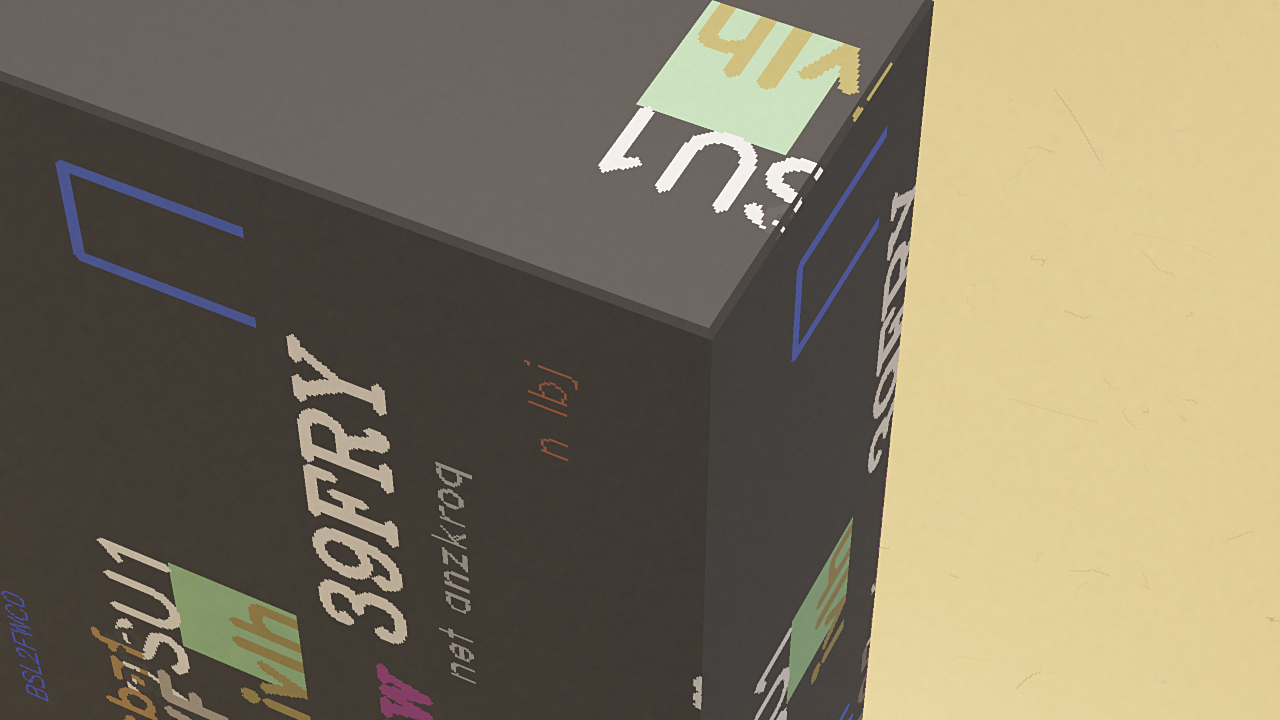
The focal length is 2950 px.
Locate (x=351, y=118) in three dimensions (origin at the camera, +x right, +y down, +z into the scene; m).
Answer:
(-0.034, -0.028, 0.344)

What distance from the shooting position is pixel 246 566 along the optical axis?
40.0 cm

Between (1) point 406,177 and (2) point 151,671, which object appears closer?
(1) point 406,177

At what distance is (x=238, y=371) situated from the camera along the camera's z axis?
0.37 m

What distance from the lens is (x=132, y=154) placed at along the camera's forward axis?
1.139 feet

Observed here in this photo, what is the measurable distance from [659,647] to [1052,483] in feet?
0.77

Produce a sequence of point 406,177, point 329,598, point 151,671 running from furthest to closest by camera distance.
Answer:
1. point 151,671
2. point 329,598
3. point 406,177

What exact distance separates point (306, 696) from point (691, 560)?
8.8cm

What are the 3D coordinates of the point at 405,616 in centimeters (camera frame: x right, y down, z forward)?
(-3.1, 3.4, 39.0)

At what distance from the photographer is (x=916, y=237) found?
634 mm

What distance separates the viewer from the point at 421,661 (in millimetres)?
396

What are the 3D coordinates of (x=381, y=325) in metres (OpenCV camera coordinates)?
(-0.030, -0.004, 0.347)

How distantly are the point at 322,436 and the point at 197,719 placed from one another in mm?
84

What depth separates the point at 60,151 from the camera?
35.3 cm

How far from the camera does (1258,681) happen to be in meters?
0.56

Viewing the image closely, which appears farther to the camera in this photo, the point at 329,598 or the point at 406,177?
the point at 329,598

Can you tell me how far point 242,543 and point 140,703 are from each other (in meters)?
0.06

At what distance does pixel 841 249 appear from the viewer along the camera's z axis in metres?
0.36

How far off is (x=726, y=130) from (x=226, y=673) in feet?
0.42

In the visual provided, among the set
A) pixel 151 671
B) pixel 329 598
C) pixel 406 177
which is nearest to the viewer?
pixel 406 177

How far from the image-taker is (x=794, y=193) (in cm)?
33.5

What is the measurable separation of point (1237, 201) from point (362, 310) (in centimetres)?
33.8

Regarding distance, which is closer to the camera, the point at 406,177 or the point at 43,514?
the point at 406,177
